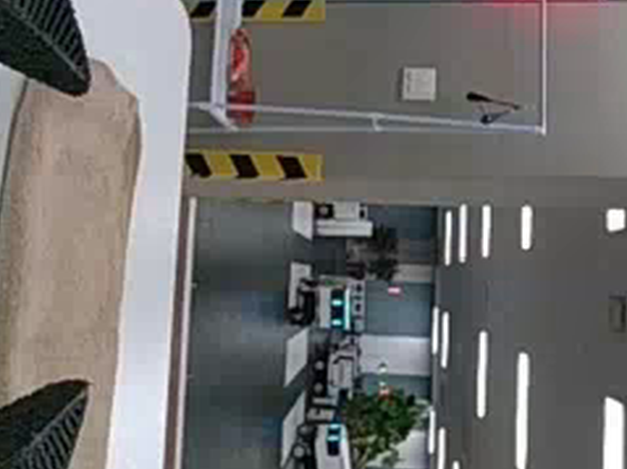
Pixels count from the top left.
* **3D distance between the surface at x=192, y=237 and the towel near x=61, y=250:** 2.85 m
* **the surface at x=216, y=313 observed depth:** 3.80 m
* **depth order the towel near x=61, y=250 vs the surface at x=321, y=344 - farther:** The surface at x=321, y=344
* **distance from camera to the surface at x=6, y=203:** 0.36 m
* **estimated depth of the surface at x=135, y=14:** 0.53 m
